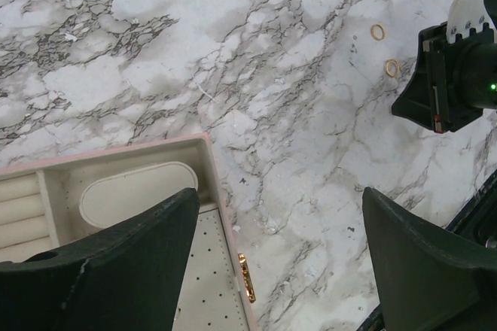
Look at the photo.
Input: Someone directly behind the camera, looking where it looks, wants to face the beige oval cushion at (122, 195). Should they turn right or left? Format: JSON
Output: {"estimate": "left"}
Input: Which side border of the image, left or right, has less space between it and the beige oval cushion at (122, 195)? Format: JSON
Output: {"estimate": "left"}
